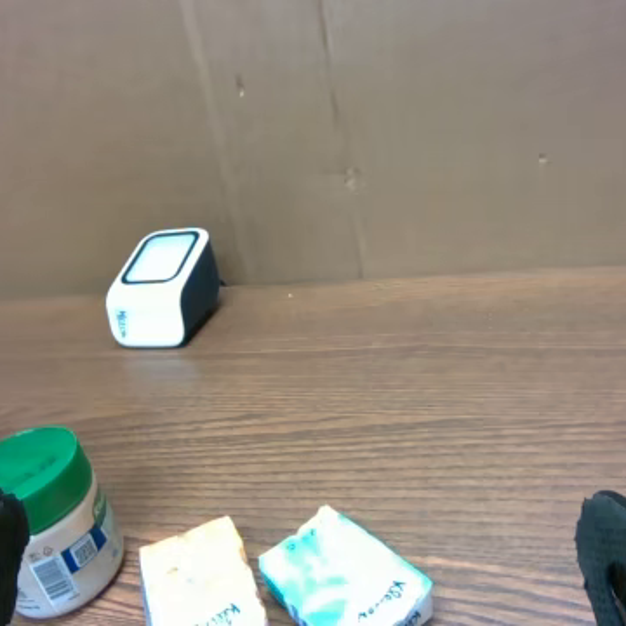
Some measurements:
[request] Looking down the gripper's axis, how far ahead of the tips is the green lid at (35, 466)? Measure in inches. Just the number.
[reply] 6.4
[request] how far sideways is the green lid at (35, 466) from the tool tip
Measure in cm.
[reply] left 14.6
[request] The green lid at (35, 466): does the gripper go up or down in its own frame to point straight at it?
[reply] down
